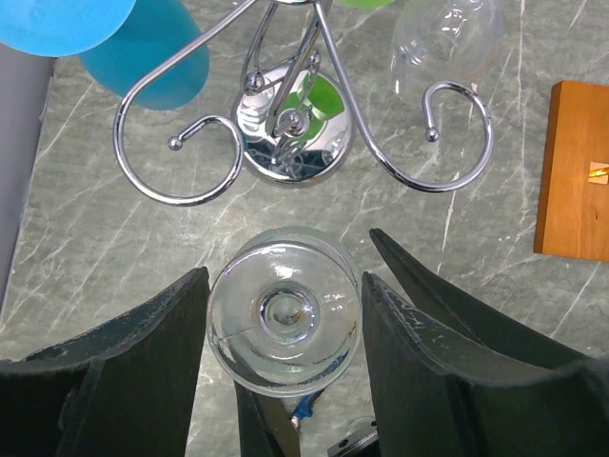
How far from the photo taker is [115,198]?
0.49 metres

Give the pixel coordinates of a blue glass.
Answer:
[145,48]

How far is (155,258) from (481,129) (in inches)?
16.95

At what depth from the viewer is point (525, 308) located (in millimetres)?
511

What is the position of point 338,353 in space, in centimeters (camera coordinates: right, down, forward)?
(1.2, 4.5, 14.7)

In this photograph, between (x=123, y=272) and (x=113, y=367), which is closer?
(x=113, y=367)

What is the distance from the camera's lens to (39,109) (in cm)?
49.7

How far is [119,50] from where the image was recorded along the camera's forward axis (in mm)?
230

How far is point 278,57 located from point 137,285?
324 mm

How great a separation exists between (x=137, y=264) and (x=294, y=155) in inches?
9.01

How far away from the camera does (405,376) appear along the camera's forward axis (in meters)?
0.09

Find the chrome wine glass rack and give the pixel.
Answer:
[292, 143]

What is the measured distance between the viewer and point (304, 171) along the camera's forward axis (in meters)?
0.49

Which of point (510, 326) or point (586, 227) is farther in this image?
point (586, 227)

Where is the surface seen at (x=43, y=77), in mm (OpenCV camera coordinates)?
(-317, -183, 495)

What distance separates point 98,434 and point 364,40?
52.4 cm

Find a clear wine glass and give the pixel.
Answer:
(283, 314)

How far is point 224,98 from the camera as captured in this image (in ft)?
1.63

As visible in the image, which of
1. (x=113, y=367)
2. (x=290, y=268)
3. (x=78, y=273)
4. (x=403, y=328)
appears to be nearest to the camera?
(x=113, y=367)

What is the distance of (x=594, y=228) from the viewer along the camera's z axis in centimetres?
49.5
